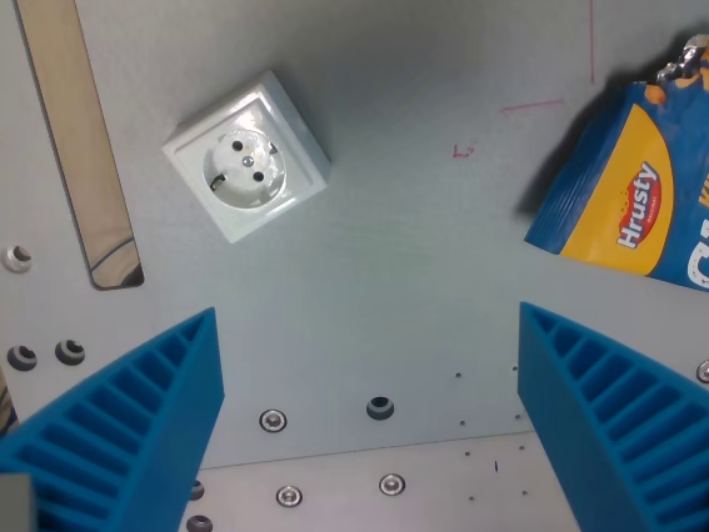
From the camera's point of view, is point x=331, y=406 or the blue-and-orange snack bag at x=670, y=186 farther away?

point x=331, y=406

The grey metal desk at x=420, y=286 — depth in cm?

46.5 centimetres

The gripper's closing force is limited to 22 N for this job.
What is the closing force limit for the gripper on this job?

22 N

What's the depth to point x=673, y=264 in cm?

42.9 centimetres

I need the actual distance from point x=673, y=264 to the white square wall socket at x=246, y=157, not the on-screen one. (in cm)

24.4 centimetres

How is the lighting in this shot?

Fairly even, with soft shadows

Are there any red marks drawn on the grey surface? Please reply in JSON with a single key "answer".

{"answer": "yes"}

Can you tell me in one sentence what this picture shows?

Two blue ribbed gripper fingers reach over a grey metal surface with holes and screws, where a white power socket and a blue and yellow-orange snack bag are lying.

